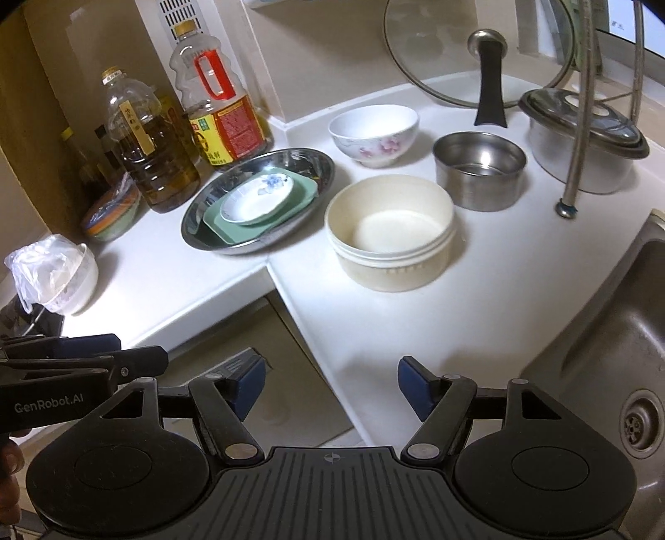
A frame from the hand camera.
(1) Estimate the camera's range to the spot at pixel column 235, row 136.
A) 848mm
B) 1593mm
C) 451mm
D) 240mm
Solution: C) 451mm
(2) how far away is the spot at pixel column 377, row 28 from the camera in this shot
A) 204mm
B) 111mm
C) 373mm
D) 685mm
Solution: C) 373mm
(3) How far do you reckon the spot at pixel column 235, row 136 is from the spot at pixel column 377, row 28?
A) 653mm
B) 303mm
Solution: B) 303mm
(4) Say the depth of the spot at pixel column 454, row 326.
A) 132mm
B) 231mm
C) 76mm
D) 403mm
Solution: B) 231mm
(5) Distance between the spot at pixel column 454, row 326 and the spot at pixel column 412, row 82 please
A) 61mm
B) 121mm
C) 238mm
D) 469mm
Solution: D) 469mm
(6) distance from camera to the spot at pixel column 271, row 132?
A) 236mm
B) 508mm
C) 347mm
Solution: B) 508mm
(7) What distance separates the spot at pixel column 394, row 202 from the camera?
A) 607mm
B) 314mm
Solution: B) 314mm
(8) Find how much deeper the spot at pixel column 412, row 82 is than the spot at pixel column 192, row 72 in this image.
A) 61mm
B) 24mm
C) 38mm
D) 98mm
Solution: D) 98mm
